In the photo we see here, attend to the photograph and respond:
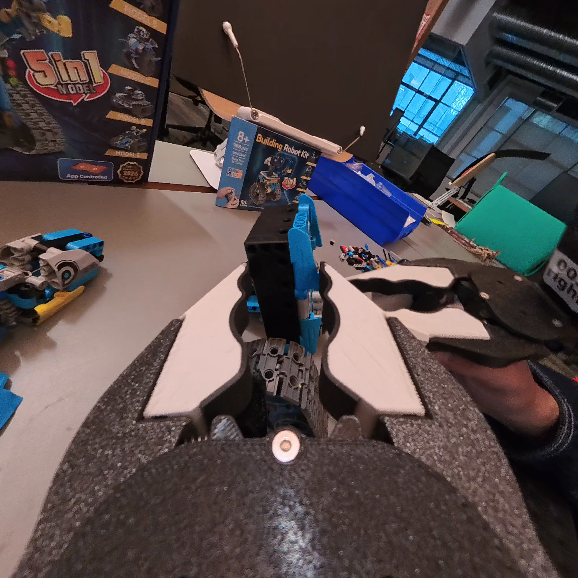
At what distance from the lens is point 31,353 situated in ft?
0.53

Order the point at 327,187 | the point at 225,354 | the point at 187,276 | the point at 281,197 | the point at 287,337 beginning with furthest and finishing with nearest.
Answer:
the point at 327,187 → the point at 281,197 → the point at 187,276 → the point at 287,337 → the point at 225,354

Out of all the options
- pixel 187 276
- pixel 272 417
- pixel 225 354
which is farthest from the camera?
pixel 187 276

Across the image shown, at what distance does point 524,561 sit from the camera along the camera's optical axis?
0.133ft

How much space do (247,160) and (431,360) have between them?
38.7cm

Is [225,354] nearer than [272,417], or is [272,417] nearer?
[225,354]

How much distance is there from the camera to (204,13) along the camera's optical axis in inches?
10.91

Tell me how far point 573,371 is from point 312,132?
3799mm

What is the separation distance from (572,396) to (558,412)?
1.13 inches

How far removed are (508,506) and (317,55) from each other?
517 mm

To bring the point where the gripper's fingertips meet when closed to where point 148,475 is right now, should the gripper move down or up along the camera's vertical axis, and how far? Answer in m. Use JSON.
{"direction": "down", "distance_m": 0.051}

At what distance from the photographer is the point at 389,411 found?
0.205 feet

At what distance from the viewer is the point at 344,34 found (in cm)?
38.6

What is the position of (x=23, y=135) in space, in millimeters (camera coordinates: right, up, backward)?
(-249, 145, -228)

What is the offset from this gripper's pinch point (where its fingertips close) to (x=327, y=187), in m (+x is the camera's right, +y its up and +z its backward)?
(0.102, 0.252, -0.484)

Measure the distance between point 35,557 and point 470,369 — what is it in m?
0.24

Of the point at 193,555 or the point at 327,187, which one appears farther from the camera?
the point at 327,187

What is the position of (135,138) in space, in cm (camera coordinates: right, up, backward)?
(-18.5, 18.3, -29.4)

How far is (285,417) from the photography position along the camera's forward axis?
13.4 cm

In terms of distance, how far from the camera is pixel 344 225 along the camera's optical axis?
23.40 inches

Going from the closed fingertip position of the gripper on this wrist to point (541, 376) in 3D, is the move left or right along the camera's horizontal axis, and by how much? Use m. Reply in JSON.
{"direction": "right", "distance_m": 0.246}

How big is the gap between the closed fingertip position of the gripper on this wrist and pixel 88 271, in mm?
167

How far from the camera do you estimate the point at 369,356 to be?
77 mm

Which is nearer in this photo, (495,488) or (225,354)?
(495,488)

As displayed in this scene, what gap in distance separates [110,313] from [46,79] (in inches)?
8.37

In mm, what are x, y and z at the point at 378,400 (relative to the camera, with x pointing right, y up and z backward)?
(24, -30, -65)

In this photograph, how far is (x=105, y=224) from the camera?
26.4 cm
